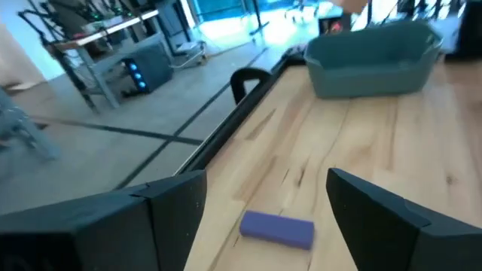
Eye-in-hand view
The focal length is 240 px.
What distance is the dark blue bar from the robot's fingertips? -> 16.1 cm.
